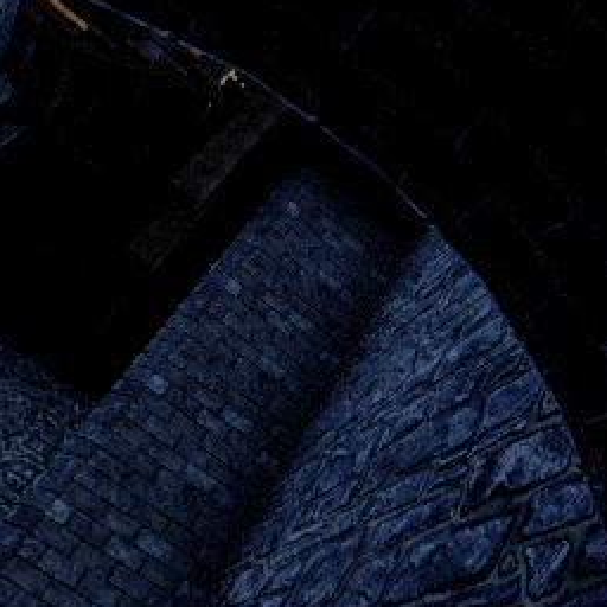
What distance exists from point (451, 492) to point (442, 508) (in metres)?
0.11

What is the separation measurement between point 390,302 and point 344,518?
388cm

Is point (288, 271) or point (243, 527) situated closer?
point (243, 527)

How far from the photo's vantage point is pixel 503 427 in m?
4.09

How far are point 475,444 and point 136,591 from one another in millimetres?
3988

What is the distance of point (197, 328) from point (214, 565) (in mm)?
2445

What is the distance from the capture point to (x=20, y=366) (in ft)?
58.7

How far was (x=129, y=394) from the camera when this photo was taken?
25.4 feet

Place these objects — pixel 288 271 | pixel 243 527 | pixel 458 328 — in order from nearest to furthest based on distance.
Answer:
pixel 458 328 < pixel 243 527 < pixel 288 271

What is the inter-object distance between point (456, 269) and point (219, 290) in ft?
9.26

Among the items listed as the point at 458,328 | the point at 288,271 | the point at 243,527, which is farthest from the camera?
the point at 288,271

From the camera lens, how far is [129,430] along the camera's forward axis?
753cm

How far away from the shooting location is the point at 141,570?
7016mm

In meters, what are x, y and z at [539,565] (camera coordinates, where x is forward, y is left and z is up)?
(2.99, -0.98, -1.08)

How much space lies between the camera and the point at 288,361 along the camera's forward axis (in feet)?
28.4

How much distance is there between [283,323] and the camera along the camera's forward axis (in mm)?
8852

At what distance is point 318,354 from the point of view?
8886 mm

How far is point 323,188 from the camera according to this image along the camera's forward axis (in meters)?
10.1

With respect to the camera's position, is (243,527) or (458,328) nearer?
(458,328)

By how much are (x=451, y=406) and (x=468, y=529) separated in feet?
4.45

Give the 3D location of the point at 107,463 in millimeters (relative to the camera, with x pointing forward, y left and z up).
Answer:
(7310, 1742, -1490)

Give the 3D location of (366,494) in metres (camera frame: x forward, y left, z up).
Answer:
(5.26, -0.46, -1.34)
